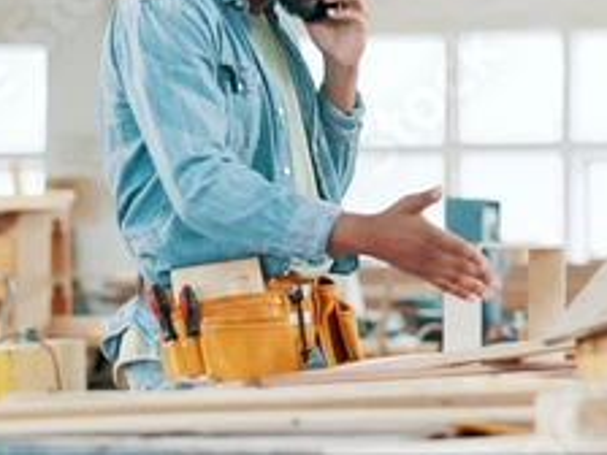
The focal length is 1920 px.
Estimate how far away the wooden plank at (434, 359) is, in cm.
250.8
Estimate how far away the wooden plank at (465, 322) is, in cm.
354.9
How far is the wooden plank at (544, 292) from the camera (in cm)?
335.4
